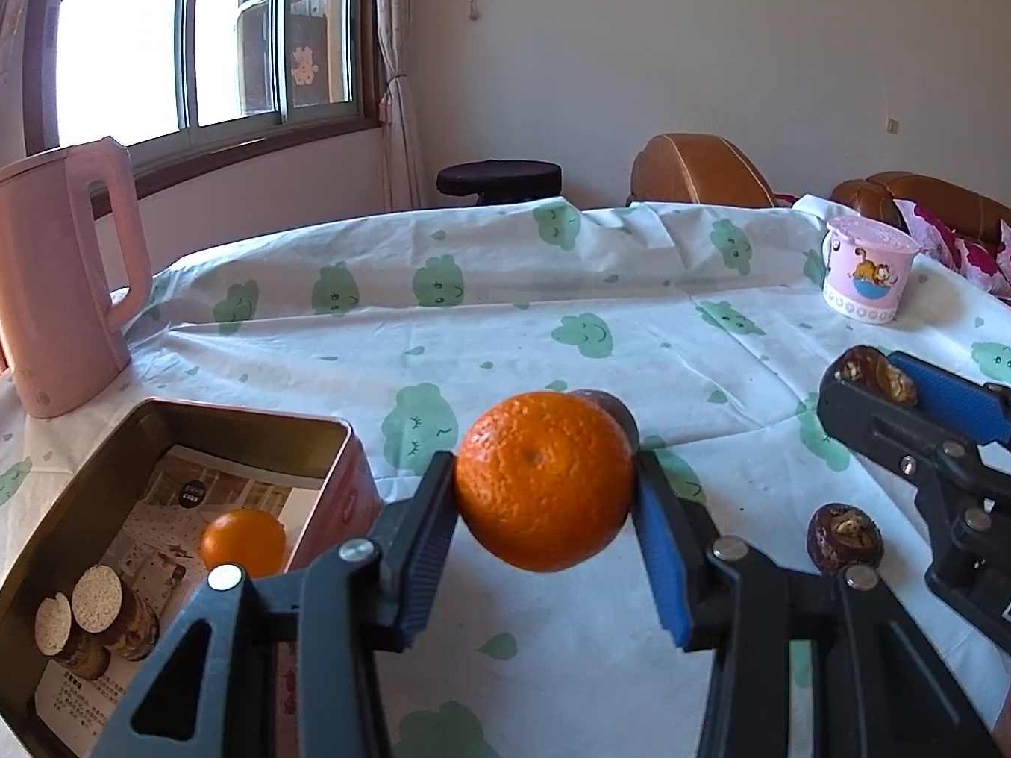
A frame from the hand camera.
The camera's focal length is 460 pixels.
If you're looking at the orange located at (542, 477) in the image and want to look at the purple-brown round fruit located at (840, 539) next, which way do you shift your gaze, right or left? Right.
Sweeping a sheet leftward across the whole view, which ends up covered first: the orange located at (542, 477) or the purple-brown round fruit located at (840, 539)? The purple-brown round fruit.
A time-of-flight sensor at the camera times light round trips. Which gives the shorter round trip: the orange located at (542, 477) or the purple-brown round fruit located at (840, 539)? The orange.
